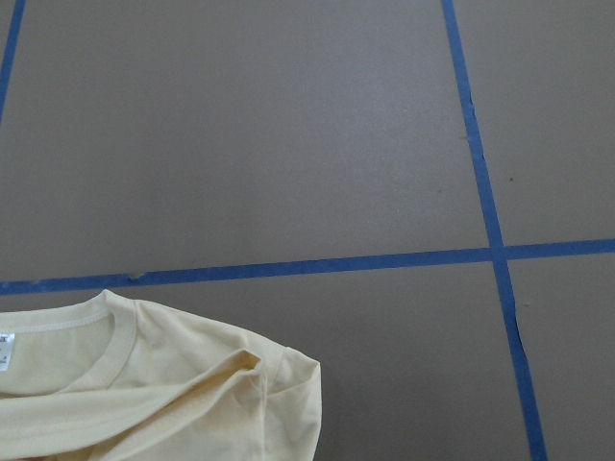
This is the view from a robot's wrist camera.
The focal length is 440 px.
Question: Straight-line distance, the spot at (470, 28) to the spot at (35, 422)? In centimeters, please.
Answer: 45.0 centimeters.

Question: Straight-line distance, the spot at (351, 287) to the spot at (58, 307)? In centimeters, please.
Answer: 21.1 centimeters.

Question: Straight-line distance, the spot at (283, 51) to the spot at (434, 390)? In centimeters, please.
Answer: 29.8 centimeters.

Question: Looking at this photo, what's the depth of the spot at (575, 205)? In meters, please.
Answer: 0.328 meters.

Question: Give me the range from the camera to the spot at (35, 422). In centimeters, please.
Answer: 28.7 centimeters.

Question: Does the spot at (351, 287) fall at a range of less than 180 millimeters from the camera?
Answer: No.

